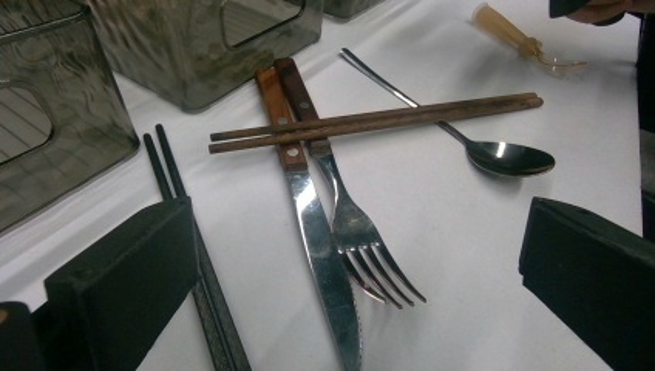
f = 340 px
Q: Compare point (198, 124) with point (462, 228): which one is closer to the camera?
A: Point (462, 228)
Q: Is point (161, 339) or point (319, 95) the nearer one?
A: Point (161, 339)
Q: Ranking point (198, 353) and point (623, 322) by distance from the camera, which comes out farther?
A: Point (198, 353)
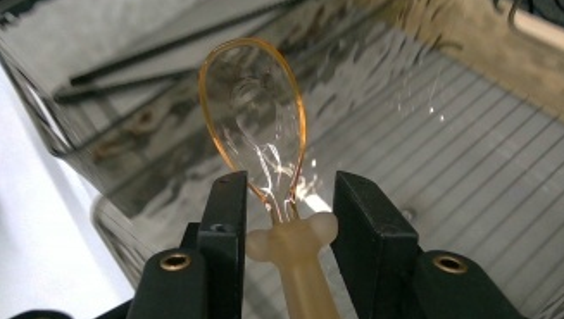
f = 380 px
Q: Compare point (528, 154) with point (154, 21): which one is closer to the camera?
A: Point (528, 154)
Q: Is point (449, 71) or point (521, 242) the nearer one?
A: Point (521, 242)
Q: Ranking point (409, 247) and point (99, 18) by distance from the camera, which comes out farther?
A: Point (99, 18)
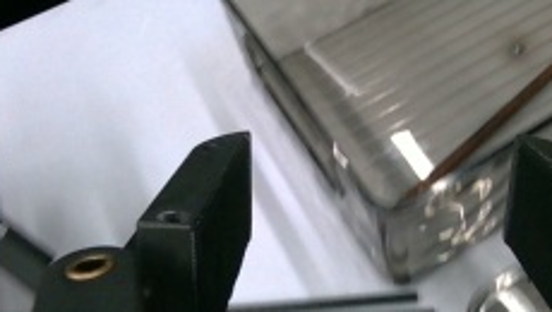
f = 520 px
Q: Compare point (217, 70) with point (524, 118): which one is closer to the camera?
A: Point (524, 118)
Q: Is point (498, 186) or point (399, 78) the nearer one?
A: Point (498, 186)
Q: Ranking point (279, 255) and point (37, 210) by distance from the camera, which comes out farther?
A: Point (37, 210)
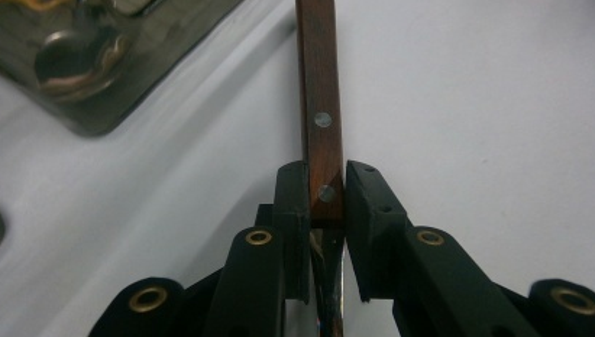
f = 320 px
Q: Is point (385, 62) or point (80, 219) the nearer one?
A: Point (80, 219)
